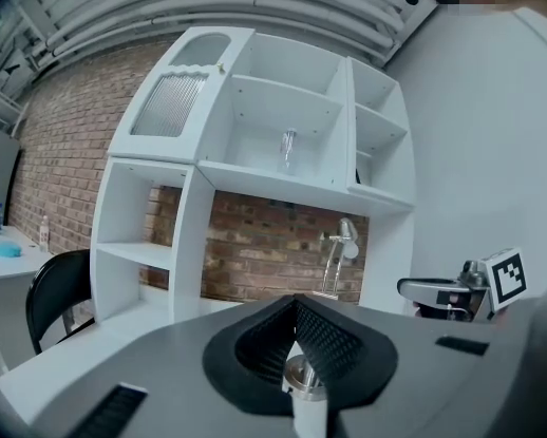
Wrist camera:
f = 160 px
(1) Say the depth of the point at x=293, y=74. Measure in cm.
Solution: 59.9 cm
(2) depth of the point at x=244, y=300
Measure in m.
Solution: 0.647 m
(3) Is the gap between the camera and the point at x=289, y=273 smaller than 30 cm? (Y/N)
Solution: N
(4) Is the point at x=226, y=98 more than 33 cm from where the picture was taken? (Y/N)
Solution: Y
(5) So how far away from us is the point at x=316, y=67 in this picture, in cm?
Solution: 53.3 cm
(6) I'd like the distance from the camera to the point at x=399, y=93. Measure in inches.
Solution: 18.2 in
